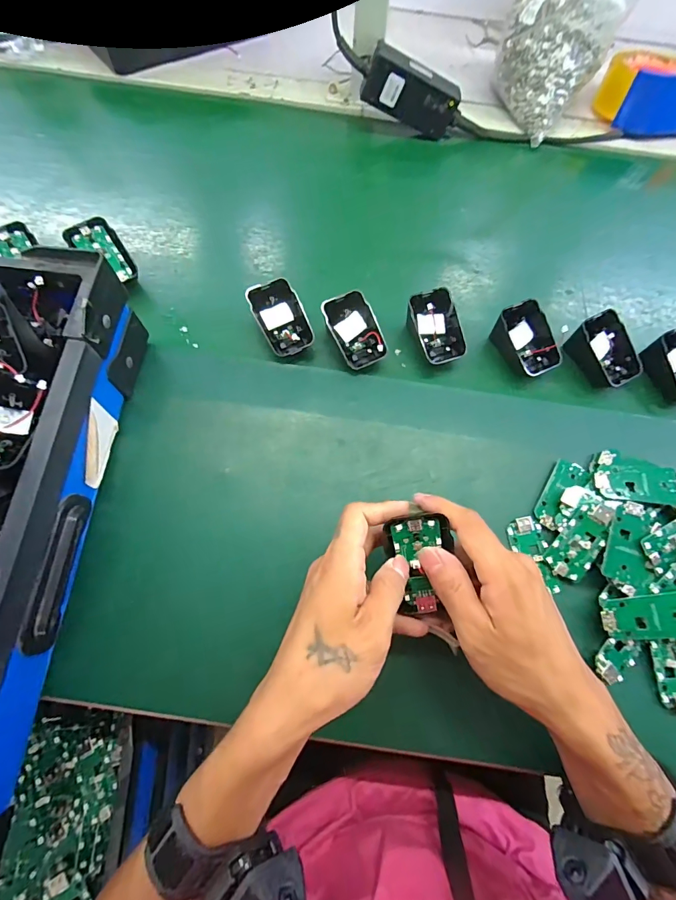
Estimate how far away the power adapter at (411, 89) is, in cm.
48.1
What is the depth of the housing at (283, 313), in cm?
38.3
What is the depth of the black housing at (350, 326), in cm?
38.4
